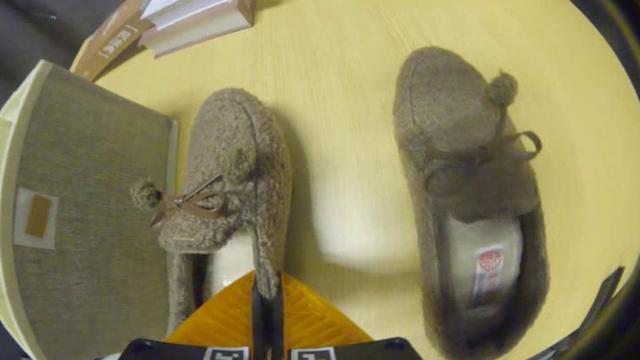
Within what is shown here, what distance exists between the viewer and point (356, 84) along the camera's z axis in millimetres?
229

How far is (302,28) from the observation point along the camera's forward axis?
264 mm

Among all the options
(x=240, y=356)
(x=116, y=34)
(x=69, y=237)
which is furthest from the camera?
(x=116, y=34)

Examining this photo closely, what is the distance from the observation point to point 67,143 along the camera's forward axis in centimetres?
13.1

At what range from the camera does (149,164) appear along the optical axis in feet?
0.74

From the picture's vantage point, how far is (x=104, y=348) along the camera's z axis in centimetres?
12.1

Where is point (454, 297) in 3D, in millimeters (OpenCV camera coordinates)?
(79, 75, 125)

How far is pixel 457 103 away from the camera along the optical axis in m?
0.14

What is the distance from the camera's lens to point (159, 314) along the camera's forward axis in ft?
0.67

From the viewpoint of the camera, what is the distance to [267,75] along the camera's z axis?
255 millimetres

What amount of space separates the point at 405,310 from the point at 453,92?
0.559 feet

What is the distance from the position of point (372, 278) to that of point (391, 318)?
41 millimetres

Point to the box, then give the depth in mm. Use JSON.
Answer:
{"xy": [86, 219], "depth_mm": 144}

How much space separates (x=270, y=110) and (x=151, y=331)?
0.911 ft

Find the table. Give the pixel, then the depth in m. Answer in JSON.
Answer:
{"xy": [341, 54], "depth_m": 0.242}

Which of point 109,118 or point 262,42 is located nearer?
point 109,118

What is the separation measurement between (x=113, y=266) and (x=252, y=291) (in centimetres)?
14.3

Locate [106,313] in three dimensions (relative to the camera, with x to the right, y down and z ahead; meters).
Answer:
(-0.164, 0.129, 0.140)

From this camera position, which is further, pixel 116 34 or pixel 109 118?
pixel 116 34
